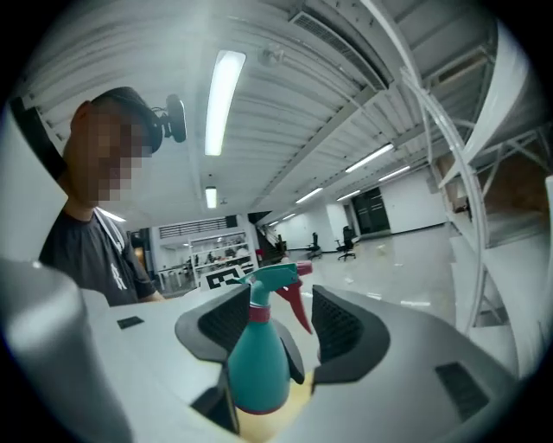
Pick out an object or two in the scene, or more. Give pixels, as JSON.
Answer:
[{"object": "bottle", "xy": [257, 362]}]

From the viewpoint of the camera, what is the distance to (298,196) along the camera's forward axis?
4.889 m

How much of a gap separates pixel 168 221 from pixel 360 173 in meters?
6.981

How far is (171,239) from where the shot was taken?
149.36 inches

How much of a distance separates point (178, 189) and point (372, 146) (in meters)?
4.713

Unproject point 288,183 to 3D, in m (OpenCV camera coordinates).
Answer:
(0.235, -1.149, 3.825)

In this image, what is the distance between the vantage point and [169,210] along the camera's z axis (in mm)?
3187

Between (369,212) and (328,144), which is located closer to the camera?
(328,144)

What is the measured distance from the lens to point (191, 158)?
1.551 m

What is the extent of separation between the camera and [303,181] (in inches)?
153.13

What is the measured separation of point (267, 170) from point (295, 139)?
99.4cm

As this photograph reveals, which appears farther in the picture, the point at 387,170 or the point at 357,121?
the point at 387,170

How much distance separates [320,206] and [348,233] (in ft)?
4.829

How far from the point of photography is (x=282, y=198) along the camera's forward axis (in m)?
4.834

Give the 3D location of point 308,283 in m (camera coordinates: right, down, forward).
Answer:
(0.718, 1.592, 3.164)

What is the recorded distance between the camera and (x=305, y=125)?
1.765 meters

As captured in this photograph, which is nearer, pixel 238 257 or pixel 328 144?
pixel 328 144

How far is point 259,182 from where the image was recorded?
3391 mm
